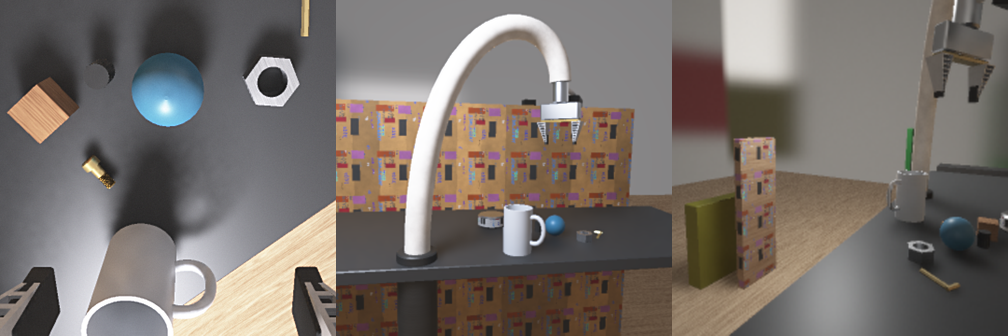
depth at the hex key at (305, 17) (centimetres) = 33.2
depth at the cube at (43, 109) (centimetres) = 34.2
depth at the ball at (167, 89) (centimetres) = 30.9
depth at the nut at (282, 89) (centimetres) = 34.6
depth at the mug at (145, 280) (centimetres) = 33.4
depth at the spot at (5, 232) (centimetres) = 42.4
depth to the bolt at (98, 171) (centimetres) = 38.3
